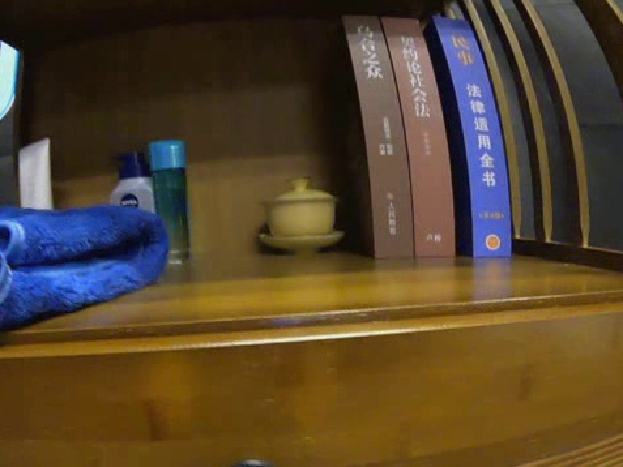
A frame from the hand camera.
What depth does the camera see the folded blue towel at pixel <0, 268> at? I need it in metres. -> 0.144 metres
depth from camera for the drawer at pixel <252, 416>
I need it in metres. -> 0.132 metres
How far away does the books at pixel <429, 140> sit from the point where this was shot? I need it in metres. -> 0.354 metres
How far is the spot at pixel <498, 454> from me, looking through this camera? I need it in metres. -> 0.141 metres
